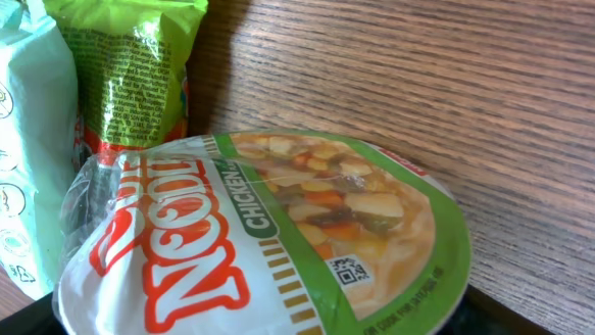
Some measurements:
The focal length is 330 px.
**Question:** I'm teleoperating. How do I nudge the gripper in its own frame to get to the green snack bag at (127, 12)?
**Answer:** 2.0 inches to the left; 2.6 inches up; 2.1 inches forward

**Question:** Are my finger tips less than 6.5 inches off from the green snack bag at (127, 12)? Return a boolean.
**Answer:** True

